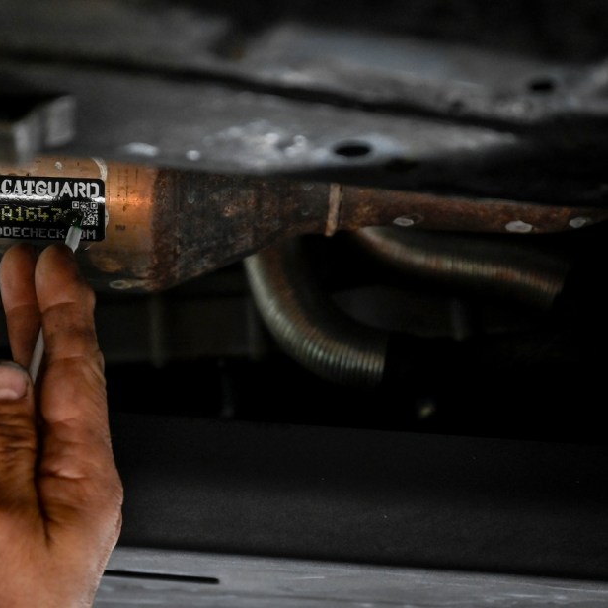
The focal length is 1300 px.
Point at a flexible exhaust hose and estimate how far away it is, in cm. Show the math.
Position in the image: (313, 318)
Endpoints: (252, 255), (374, 385)
Apparent span = sqrt((374 - 252)**2 + (385 - 255)**2) = 178 px
Real span ~ 8.2 cm
Depth = focal length * real span / apparent span = 1300 * 8.2 / 178 = 59.9 cm
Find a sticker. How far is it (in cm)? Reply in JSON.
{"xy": [27, 205], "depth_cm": 49.7}
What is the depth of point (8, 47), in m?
0.349
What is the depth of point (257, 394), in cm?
64.2
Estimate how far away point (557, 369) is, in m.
0.573
